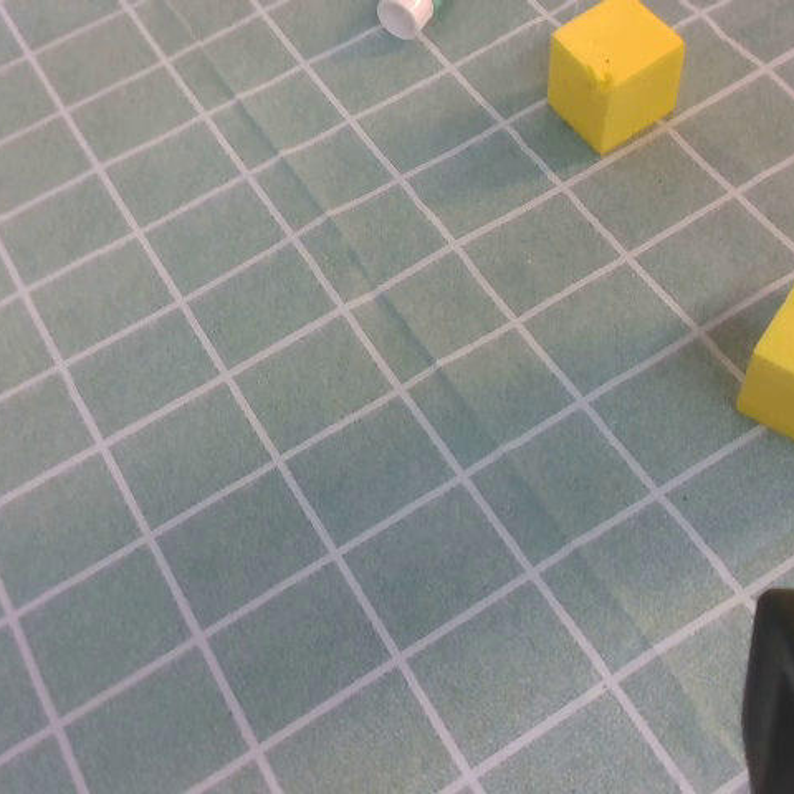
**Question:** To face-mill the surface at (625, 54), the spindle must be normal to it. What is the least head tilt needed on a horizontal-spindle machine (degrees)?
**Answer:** 85°

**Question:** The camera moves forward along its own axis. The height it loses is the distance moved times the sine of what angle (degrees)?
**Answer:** 59°

